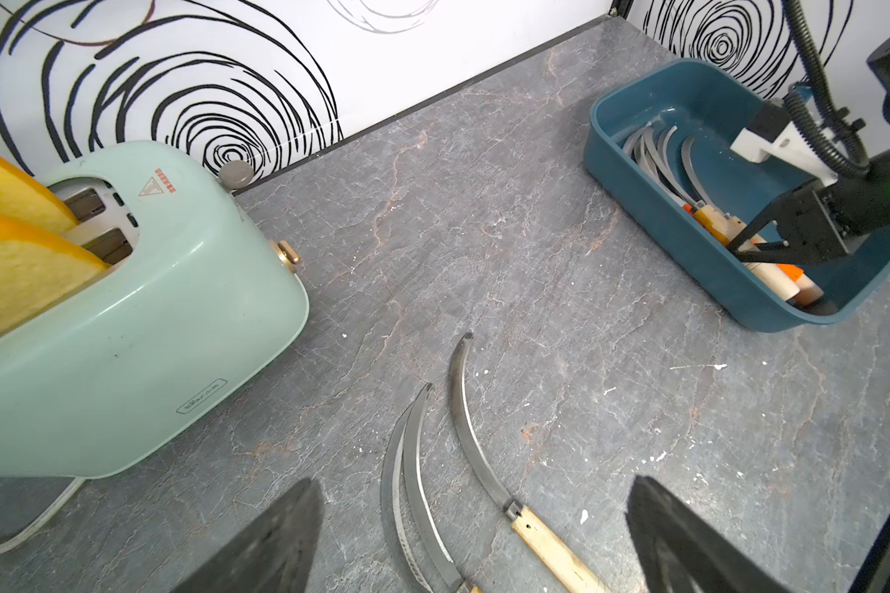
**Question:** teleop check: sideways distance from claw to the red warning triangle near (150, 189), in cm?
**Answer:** left 21.7 centimetres

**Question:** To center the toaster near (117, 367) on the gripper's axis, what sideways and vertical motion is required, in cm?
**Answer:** left 23.0 centimetres; down 4.5 centimetres

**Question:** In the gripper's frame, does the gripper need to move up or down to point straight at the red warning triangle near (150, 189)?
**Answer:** up

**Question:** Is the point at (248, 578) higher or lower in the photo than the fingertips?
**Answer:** lower

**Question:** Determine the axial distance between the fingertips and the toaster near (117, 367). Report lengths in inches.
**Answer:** 4.4 inches

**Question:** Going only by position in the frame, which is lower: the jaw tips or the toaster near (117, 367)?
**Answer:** the jaw tips

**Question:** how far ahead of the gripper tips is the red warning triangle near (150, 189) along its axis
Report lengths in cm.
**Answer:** 16.9 centimetres

